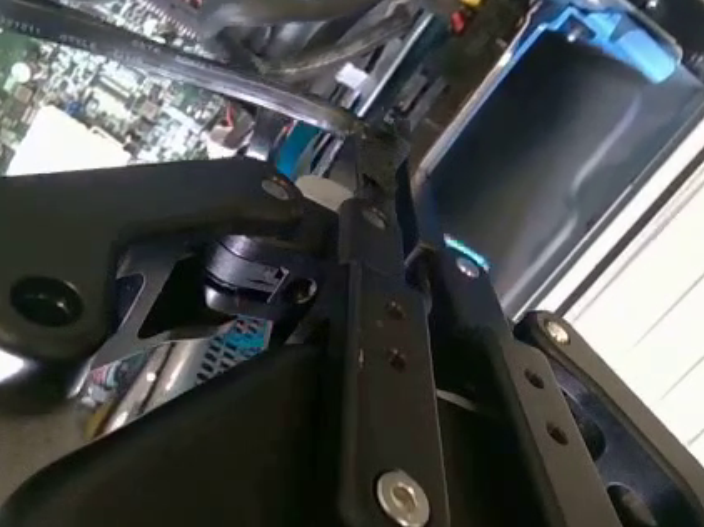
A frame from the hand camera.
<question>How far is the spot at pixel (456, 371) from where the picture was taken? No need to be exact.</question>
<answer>Around 0.10 m</answer>
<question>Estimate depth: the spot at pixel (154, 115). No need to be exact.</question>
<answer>Around 0.30 m</answer>
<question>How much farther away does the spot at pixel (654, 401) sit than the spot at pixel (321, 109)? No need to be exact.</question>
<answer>Around 0.25 m</answer>
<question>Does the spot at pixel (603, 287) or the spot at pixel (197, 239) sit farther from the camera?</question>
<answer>The spot at pixel (603, 287)</answer>
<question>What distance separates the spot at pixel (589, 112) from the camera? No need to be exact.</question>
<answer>Around 0.22 m</answer>
